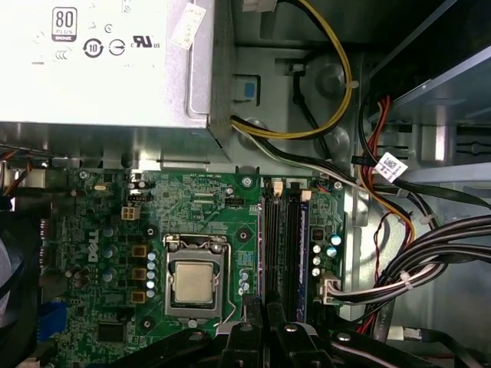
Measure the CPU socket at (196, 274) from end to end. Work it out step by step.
Real span: about 6.6 cm
Endpoints: (196, 234), (196, 318)
Apparent span = 318 - 234 = 84 px
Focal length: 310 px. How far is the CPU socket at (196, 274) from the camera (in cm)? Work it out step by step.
Distance = focal length * real span / apparent span = 310 * 6.6 / 84 = 24.4 cm
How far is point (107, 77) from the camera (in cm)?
10.4
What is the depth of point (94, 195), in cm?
24.5
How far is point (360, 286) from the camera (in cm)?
25.1
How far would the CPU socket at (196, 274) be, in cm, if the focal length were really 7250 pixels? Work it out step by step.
Distance = focal length * real span / apparent span = 7250 * 6.6 / 84 = 569.6 cm
